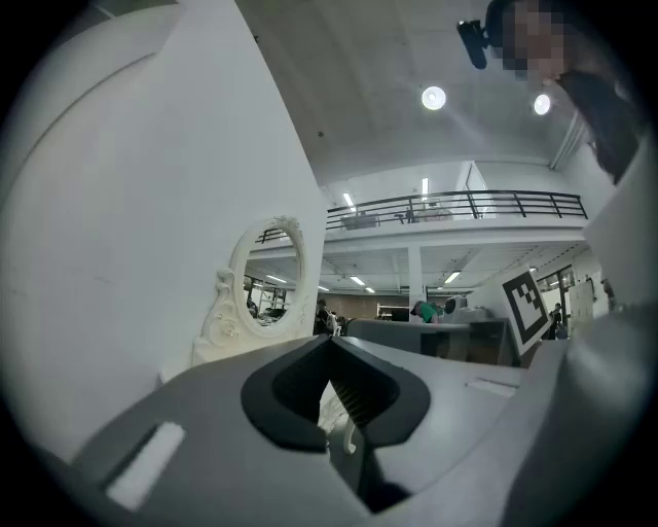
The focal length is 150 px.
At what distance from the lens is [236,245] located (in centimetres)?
66.3

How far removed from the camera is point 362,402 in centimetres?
7.0

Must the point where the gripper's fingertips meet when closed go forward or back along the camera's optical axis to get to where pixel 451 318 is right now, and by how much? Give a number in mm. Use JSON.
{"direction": "forward", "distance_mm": 20}

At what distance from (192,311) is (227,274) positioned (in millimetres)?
202

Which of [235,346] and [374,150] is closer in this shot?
[235,346]

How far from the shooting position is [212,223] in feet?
1.817

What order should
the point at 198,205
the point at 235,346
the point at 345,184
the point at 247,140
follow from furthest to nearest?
the point at 345,184 > the point at 247,140 > the point at 235,346 > the point at 198,205

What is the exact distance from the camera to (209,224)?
1.778 ft

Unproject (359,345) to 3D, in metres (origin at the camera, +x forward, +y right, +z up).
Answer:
(0.092, 0.020, -0.053)

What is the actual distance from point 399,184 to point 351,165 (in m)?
1.702

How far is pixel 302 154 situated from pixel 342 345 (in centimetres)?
147.5

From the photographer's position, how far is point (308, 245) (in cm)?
119.6

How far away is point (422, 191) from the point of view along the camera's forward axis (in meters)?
4.480

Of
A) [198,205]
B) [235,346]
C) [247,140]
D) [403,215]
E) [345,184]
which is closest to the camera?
[198,205]

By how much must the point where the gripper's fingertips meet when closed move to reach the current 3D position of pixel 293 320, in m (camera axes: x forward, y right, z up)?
(0.820, -0.224, -0.309)

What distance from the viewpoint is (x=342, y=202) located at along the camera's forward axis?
18.722 feet

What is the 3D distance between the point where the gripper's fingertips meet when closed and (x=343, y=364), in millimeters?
24

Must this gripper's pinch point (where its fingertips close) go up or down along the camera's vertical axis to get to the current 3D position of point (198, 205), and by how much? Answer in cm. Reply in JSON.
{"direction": "up", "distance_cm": 28.5}

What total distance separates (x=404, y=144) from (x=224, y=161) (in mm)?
4775

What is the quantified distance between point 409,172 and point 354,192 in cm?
199.0

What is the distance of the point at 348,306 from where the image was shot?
6.479 metres

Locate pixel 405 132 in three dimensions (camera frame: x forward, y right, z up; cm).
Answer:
(315.0, 206.1, 347.9)

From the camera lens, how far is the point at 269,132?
2.682 ft

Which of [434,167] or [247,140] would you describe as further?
[434,167]

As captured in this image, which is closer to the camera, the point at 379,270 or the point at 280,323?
the point at 280,323

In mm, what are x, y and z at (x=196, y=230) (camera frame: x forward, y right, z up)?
(496, -513, 129)

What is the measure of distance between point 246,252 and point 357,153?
485.3 cm
